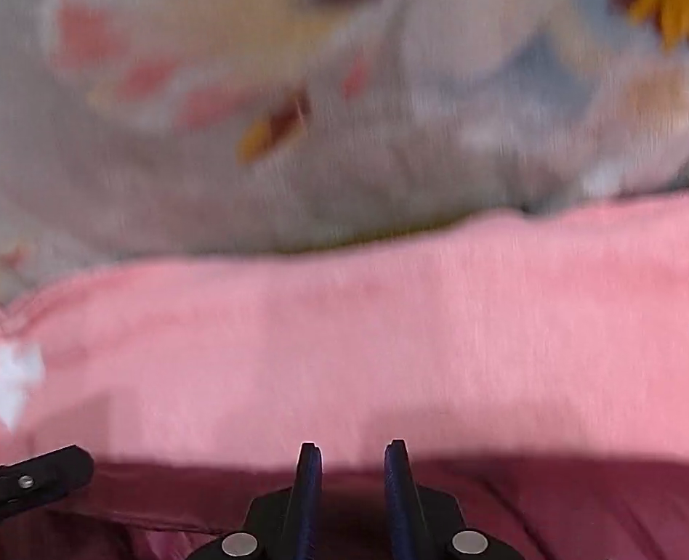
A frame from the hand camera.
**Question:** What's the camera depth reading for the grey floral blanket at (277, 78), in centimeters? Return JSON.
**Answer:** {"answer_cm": 17.5}

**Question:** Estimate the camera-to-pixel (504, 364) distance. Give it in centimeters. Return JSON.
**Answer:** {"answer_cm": 17.6}

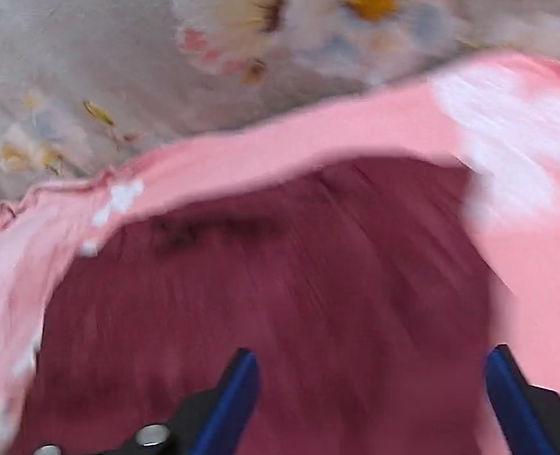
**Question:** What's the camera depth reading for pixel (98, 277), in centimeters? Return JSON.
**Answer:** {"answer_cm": 50.6}

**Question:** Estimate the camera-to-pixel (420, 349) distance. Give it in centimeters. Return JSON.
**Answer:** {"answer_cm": 23.6}

